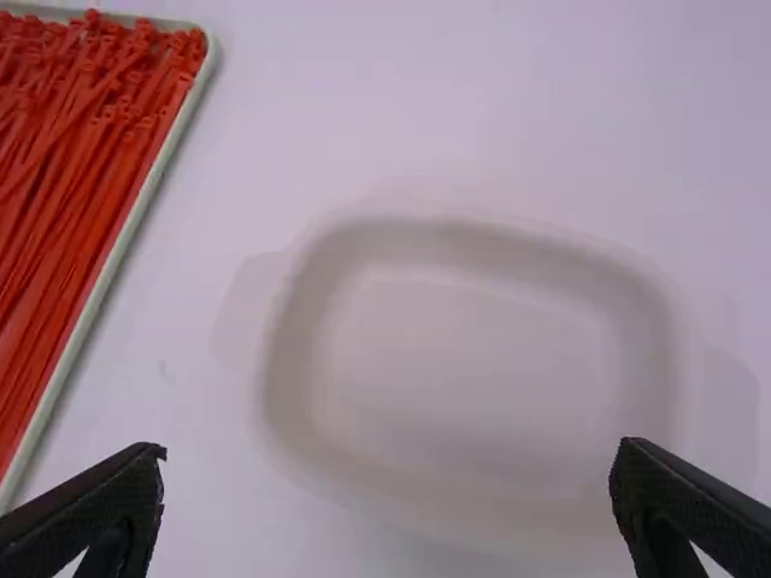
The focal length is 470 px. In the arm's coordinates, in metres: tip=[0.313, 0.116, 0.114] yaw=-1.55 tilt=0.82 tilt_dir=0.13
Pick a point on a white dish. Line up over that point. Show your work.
White dish: at (464, 364)
Where the gripper would land: (429, 469)
Error right in the image ≈ 0.020 m
Error up in the image ≈ 0.052 m
Image right, in the arm's axes = (cos(yaw), sin(yaw)) = (cos(-1.55), sin(-1.55)) = (0.021, -1.000)
Image up, in the arm's axes = (-sin(yaw), cos(yaw)) = (1.000, 0.021)
Move = error right · image right + error up · image up = 0.020 · (0.021, -1.000) + 0.052 · (1.000, 0.021) = (0.052, -0.019) m
New position = tip + move = (0.313, 0.116) + (0.052, -0.019) = (0.365, 0.097) m
Length of the move = √(0.052² + (-0.019)²) = 0.055 m
Lined up already (within 0.02 m)? 0.055 ≥ 0.02, so no
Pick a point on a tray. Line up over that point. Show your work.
Tray: at (140, 211)
Where the gripper would land: (429, 469)
Error right in the image ≈ -0.178 m
Error up in the image ≈ 0.157 m
Image right, in the arm's axes = (cos(yaw), sin(yaw)) = (cos(-1.55), sin(-1.55)) = (0.021, -1.000)
Image up, in the arm's axes = (-sin(yaw), cos(yaw)) = (1.000, 0.021)
Move = error right · image right + error up · image up = -0.178 · (0.021, -1.000) + 0.157 · (1.000, 0.021) = (0.153, 0.181) m
New position = tip + move = (0.313, 0.116) + (0.153, 0.181) = (0.466, 0.297) m
Length of the move = √(0.153² + 0.181²) = 0.237 m
Lined up already (within 0.02 m)? 0.237 ≥ 0.02, so no
